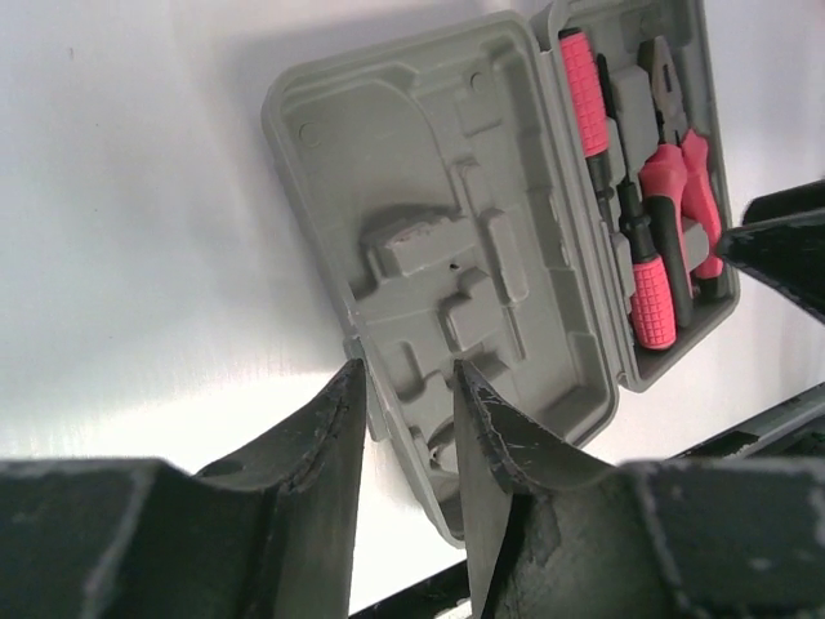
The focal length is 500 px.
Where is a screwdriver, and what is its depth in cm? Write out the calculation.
Position in the image: (580, 70)
Edges: (571, 29), (612, 212)
Size in the image = √((612 - 571)² + (212 - 29)²) = 188 px
Physical size ≈ 8.9 cm
Distance = focal length · physical size / size in the image = 500 · 8.9 / 188 = 23.7 cm
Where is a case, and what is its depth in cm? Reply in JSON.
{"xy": [428, 148], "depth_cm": 20.8}
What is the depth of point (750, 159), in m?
0.357
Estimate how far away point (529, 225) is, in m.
0.236
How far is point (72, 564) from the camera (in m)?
0.030
